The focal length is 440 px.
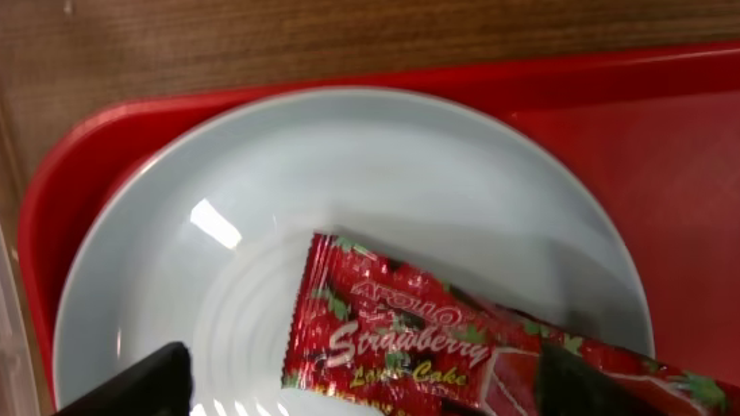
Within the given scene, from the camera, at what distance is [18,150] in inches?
5.62

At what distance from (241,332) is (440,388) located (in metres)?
0.07

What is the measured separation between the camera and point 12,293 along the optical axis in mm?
148

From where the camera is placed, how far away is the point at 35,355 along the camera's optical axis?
0.498 ft

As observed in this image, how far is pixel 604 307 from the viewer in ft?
0.45

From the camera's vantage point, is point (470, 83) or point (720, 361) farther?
point (720, 361)

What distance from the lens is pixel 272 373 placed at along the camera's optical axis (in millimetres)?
153

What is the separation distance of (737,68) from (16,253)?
0.24m

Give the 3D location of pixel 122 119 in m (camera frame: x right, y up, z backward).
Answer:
(-0.072, 0.026, -0.127)

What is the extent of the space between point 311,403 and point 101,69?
132 millimetres

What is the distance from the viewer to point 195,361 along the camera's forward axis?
15.4 centimetres

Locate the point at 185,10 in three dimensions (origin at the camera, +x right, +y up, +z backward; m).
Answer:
(-0.058, 0.062, -0.137)

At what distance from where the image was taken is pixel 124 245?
13.8cm

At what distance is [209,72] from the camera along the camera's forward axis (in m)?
0.14

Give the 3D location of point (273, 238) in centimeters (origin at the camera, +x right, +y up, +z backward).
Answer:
(-3.2, -1.0, -14.7)

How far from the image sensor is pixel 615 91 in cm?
13.5

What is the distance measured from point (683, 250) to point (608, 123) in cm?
5.2

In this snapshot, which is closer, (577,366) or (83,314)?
(577,366)

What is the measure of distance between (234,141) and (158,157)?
0.02 m

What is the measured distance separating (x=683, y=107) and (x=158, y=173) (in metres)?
0.17

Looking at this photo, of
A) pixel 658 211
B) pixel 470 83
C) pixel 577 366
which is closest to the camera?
pixel 577 366

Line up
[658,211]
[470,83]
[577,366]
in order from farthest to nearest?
1. [658,211]
2. [470,83]
3. [577,366]
